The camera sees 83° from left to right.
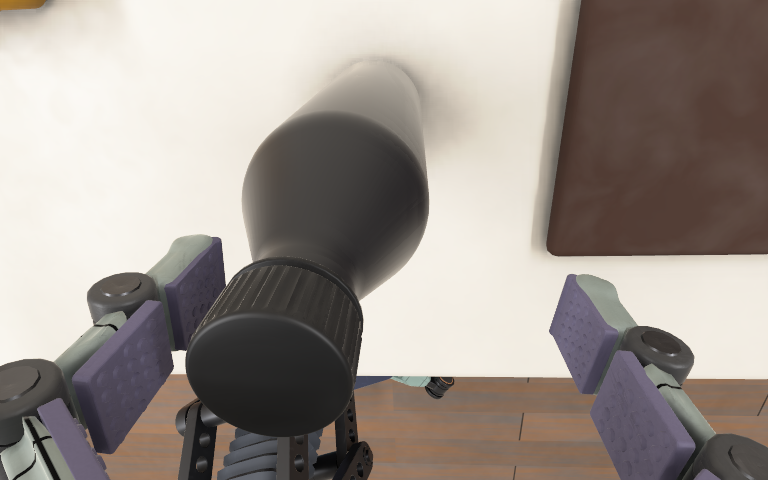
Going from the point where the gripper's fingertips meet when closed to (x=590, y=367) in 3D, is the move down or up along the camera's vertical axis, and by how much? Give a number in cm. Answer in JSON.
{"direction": "down", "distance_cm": 2.0}

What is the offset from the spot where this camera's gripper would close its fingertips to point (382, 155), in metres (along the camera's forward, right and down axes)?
(-0.009, -0.003, -0.039)

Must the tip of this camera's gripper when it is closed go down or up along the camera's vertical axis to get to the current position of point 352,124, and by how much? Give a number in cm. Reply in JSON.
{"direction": "up", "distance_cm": 4.9}

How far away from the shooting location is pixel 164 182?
13.64 inches

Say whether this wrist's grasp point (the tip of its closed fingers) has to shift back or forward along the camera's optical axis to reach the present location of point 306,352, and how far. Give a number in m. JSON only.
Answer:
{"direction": "back", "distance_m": 0.062}

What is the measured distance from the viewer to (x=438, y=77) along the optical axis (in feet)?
0.980

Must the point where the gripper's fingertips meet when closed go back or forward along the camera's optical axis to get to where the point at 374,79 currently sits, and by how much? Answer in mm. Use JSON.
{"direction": "forward", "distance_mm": 74}

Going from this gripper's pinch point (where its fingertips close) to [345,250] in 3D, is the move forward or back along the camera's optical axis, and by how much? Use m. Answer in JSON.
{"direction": "back", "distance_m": 0.032}

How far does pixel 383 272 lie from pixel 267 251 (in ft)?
0.117

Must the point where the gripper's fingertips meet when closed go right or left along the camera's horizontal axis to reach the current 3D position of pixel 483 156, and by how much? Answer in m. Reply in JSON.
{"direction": "right", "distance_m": 0.072}

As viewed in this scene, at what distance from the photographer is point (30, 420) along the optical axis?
7.3 centimetres

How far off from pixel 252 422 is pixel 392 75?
0.210 meters

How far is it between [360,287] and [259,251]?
0.027 m

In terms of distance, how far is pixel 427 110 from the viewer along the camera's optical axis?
309 mm

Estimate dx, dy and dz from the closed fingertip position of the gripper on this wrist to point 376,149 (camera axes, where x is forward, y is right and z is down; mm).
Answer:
(-9, -4, -41)

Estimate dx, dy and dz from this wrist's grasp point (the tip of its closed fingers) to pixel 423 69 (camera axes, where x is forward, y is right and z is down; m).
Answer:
(0.158, 0.025, -0.130)

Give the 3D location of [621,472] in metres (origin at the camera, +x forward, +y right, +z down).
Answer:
(0.096, 0.053, 0.052)

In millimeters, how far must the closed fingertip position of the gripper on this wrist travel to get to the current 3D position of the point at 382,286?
243

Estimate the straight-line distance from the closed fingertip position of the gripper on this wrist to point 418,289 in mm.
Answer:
244

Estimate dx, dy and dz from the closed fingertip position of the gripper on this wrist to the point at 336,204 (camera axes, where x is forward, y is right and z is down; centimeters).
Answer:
(-2.6, -1.4, -2.3)
